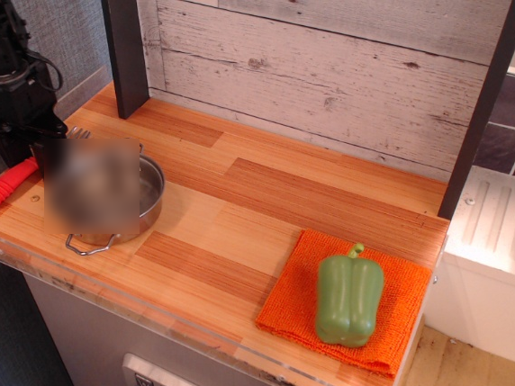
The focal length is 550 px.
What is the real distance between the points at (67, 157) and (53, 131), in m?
0.027
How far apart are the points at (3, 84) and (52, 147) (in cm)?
6.6
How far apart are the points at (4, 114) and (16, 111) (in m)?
0.018
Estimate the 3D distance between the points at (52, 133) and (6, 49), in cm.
7.4
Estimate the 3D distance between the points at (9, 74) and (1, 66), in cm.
0.9
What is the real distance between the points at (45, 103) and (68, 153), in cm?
5.1
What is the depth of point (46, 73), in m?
0.479
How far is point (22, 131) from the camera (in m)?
0.501
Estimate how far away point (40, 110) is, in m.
0.485
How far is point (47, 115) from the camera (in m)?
0.485
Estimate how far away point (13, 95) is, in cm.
45.5
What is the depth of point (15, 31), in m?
0.428
